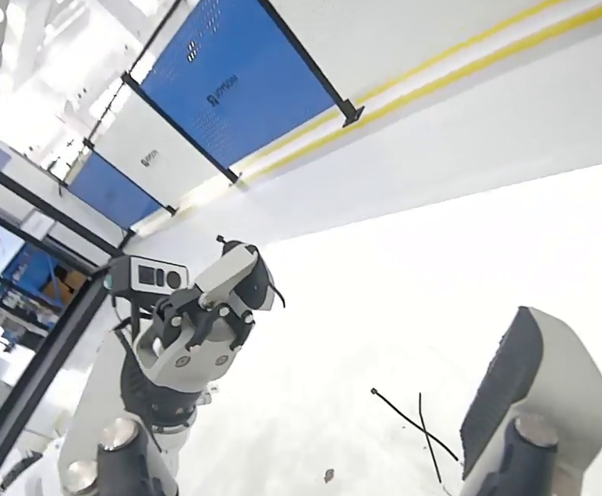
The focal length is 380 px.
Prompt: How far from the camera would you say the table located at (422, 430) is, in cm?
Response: 30.3

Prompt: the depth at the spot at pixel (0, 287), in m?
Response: 3.100

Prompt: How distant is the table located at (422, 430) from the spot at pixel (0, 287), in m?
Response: 3.769

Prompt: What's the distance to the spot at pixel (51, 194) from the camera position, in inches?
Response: 164.4

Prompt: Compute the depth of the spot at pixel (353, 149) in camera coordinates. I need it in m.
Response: 2.302

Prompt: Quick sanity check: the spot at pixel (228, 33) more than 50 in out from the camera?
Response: Yep

